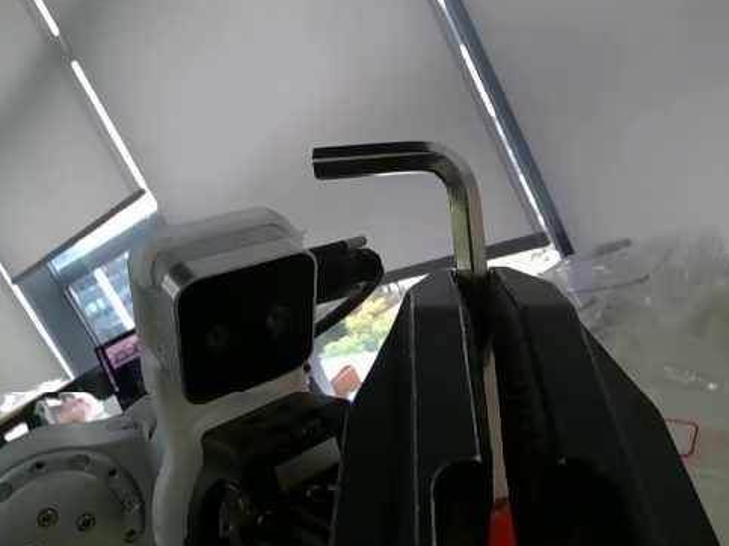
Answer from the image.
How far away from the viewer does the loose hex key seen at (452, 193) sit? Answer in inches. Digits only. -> 3.8
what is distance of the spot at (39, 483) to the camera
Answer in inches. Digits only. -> 8.0
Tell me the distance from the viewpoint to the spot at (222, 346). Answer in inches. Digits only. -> 6.4
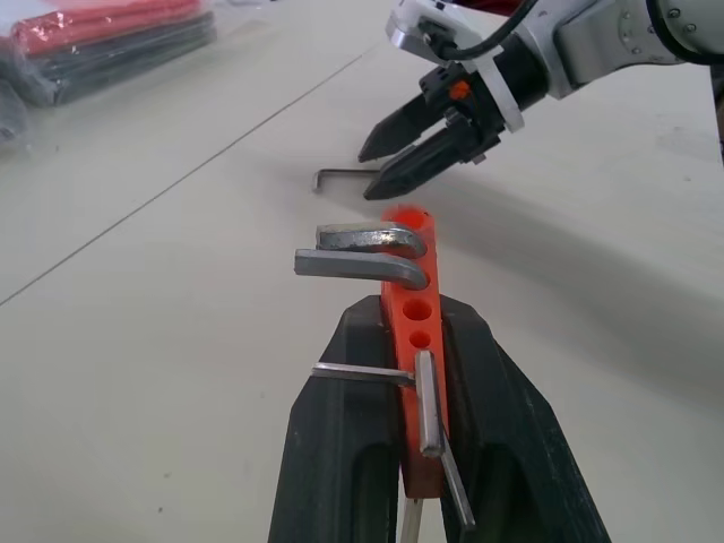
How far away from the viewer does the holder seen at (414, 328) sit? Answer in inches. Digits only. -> 2.8
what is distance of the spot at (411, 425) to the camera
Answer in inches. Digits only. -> 2.6
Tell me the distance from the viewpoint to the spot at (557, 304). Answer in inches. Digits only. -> 10.4
